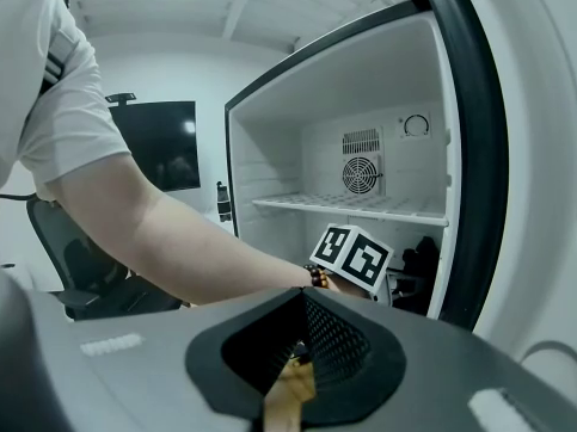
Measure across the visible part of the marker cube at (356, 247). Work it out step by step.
Physical span: about 6.2 cm
Endpoints: (342, 277), (365, 232)
Apparent span = sqrt((365 - 342)^2 + (277 - 232)^2) = 51 px
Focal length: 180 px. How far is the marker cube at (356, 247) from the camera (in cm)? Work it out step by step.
Distance = focal length * physical span / apparent span = 180 * 6.2 / 51 = 21.9 cm
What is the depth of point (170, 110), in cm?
114.5
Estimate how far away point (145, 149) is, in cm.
108.2
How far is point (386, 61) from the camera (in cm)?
17.6
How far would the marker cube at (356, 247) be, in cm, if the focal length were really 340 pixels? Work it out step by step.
Distance = focal length * physical span / apparent span = 340 * 6.2 / 51 = 41.3 cm
